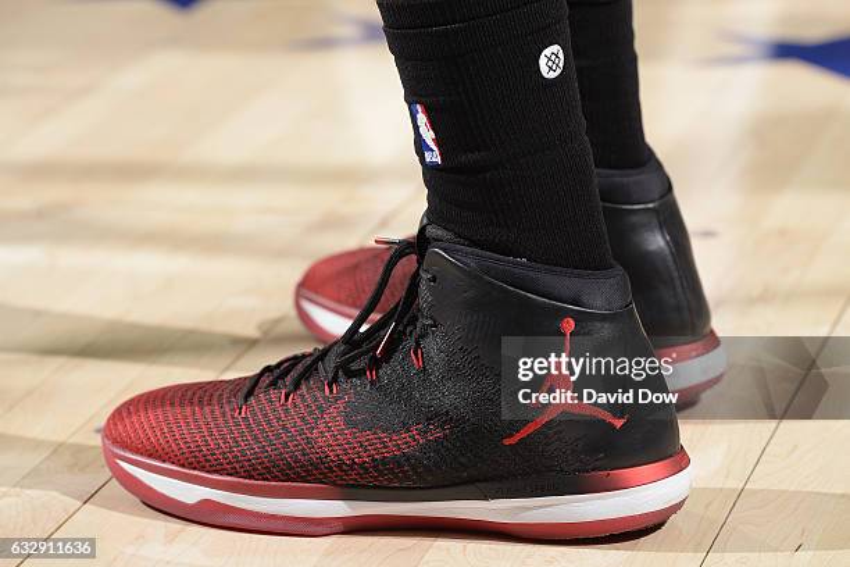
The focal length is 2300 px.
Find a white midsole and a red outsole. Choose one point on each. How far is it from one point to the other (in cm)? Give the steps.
White midsole: at (446, 509), depth ≈ 127.5 cm
Red outsole: at (378, 520), depth ≈ 129.0 cm
Gap across the image ≈ 3.9 cm
Depth gap = 129.0 − 127.5 = 1.5 cm
Total distance = √(gap across the image² + depth gap²) = √(3.9² + 1.5²) = 4.2 cm
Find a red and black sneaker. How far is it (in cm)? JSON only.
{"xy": [424, 418], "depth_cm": 125.3}
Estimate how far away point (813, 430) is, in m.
1.384
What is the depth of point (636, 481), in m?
1.242
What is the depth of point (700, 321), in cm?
140.5
